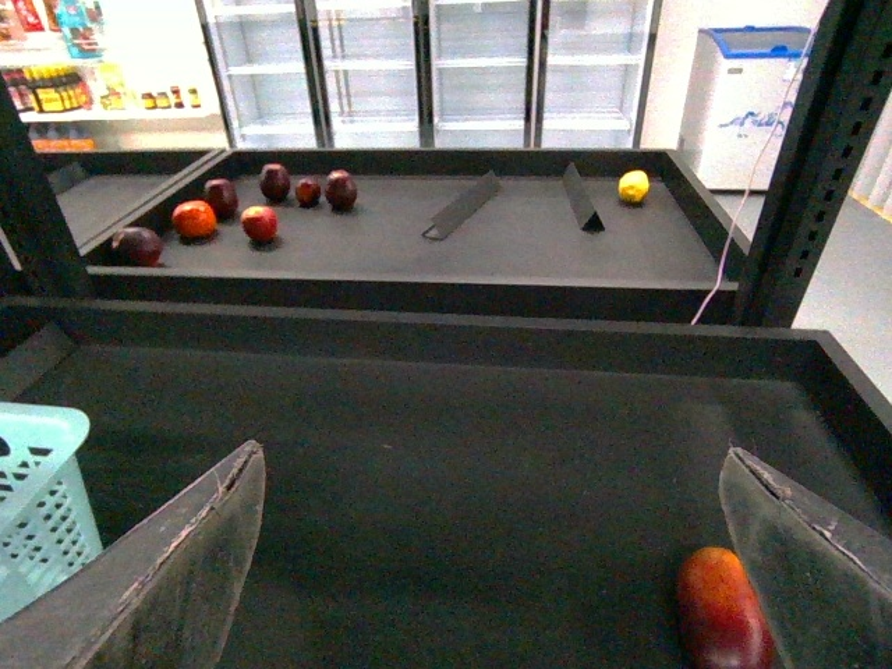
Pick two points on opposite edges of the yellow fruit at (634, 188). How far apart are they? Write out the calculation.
Real size ≈ 8.0 cm
Edge pixels: (634, 170), (634, 205)
Size in pixels = 205 - 170 = 35 px
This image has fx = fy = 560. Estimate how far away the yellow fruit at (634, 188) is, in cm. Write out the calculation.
Distance from the camera = focal length * real size / size in pixels = 560 * 8.0 / 35 = 128.0 cm
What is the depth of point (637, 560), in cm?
53.6
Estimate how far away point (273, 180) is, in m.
1.363
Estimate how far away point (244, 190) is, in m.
1.462
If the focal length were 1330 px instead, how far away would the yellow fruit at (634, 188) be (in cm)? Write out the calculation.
Distance from the camera = focal length * real size / size in pixels = 1330 * 8.0 / 35 = 304.0 cm
